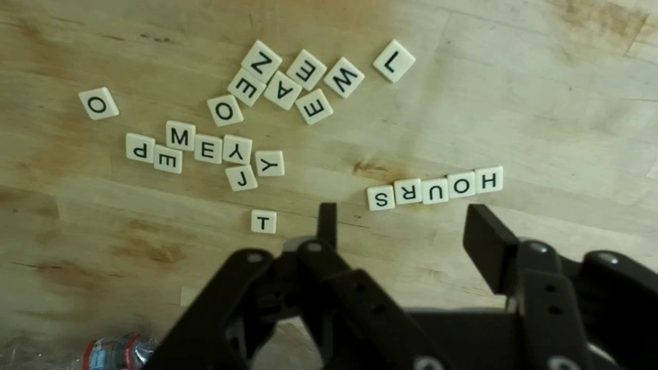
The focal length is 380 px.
Prompt: How far is the tile row HOURS located at [435, 190] from where the picture was taken?
Response: Around 26.5 cm

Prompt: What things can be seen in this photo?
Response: Letter tiles, a black gripper, part of a bottle-like object

Prompt: How far back from the lens is the bench located at [524, 113]?
Response: Around 24.1 cm

Prompt: Which one is deeper in the image, pixel [91, 267] or pixel [355, 182]?
Response: Pixel [91, 267]

Prompt: Estimate the distance between the camera and pixel [545, 99].
Response: Around 23.6 cm

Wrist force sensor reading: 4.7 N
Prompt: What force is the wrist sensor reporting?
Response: The wrist sensor is reporting a force of 4.7 N.

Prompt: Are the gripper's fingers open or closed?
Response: They are open

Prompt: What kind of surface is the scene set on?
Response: It is a light brown wooden surface with some darker patches.

